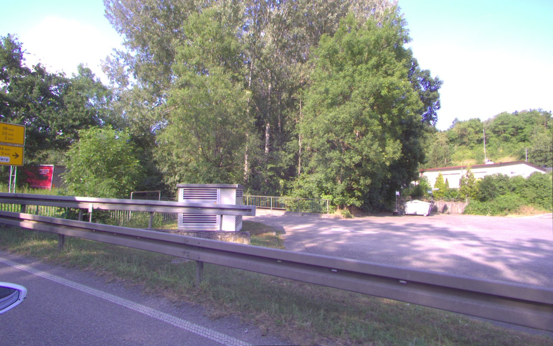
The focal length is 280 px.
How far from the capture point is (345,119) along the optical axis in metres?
17.8

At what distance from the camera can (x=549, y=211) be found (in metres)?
34.8

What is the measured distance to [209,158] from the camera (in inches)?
529

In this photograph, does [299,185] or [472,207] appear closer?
[299,185]

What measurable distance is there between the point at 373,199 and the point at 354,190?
2.36 meters

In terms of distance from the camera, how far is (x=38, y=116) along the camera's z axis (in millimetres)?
20744

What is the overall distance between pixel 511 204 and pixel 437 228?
27.8m

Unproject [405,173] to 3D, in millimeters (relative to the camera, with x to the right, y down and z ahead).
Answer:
(11699, -400, 25644)

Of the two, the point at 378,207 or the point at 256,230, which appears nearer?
the point at 256,230

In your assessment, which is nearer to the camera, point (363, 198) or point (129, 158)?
point (129, 158)

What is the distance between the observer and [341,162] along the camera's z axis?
62.9 feet

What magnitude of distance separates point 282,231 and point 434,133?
70.9ft

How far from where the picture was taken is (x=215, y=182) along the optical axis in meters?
12.3

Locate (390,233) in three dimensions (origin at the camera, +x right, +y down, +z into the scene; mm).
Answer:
(5430, 2541, 13556)

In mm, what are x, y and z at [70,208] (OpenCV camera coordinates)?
(-5923, 838, 8100)

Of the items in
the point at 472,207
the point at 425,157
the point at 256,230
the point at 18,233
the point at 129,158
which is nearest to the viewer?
the point at 18,233

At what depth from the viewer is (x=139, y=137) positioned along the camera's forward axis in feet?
109

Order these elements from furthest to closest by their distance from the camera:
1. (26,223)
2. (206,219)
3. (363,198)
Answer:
(363,198) → (206,219) → (26,223)

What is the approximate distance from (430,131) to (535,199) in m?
20.5

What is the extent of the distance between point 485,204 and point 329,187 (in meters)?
30.2

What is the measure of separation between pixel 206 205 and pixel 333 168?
1487cm

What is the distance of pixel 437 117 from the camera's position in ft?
93.6

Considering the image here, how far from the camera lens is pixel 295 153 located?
31.3 m
